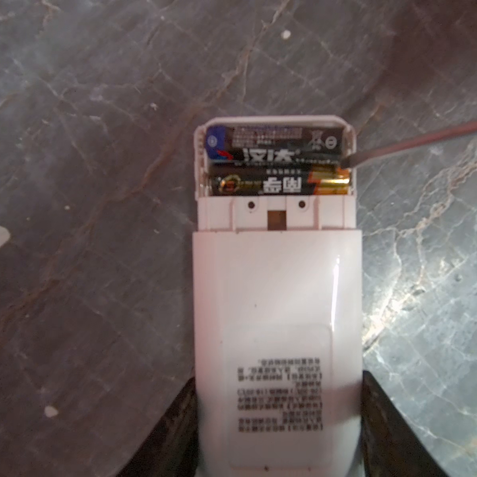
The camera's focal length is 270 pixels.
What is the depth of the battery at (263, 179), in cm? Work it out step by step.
Real size ≈ 4.4 cm
Edge pixels: (210, 180), (349, 179)
Size in the image = √((349 − 210)² + (180 − 179)²) = 139 px
Depth = focal length × real size ÷ size in the image = 270 × 4.4 ÷ 139 = 8.5 cm
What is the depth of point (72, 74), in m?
0.098
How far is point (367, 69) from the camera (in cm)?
9.7
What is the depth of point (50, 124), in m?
0.098
